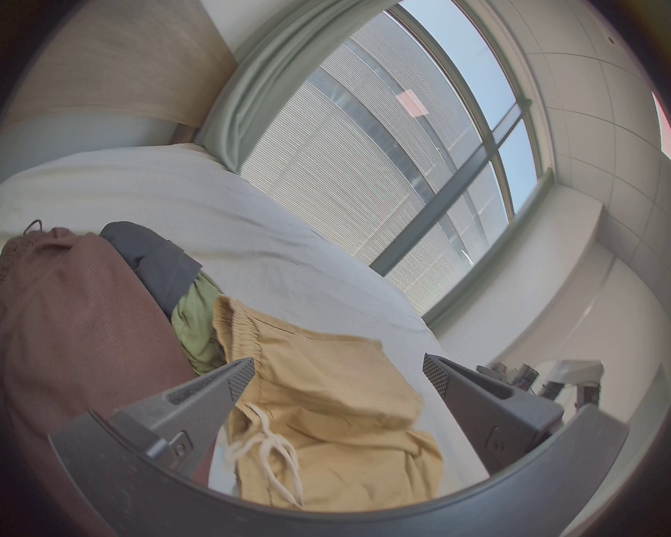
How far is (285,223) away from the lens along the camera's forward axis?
0.78 m

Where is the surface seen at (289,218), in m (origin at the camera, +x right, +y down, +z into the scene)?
(-0.234, -0.257, 0.896)

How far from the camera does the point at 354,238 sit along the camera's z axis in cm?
142.2

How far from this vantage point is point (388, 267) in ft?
4.92

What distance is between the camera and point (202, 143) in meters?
0.68

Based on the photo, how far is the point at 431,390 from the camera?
19.71 inches

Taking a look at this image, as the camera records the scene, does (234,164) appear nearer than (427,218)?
Yes

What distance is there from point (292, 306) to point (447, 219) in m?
1.59

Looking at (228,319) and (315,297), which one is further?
(315,297)

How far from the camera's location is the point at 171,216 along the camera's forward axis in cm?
27.7

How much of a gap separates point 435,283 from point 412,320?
956mm

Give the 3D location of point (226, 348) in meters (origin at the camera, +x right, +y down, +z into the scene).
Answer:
(-0.112, 0.082, 0.161)

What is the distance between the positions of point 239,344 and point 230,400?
0.11m

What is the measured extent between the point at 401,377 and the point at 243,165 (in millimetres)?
1243

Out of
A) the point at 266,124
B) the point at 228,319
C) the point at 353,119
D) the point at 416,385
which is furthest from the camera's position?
the point at 353,119

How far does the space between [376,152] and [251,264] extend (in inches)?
45.28

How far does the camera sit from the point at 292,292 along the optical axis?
42.1cm

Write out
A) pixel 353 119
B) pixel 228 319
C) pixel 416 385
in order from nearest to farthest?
1. pixel 228 319
2. pixel 416 385
3. pixel 353 119

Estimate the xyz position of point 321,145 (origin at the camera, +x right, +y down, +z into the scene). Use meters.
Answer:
(-0.083, -0.756, 0.978)

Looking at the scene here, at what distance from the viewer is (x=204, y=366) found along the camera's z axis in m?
0.16

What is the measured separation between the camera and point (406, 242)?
144.1cm

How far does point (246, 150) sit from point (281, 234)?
0.59 m

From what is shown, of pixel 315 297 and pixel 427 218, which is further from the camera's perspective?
pixel 427 218
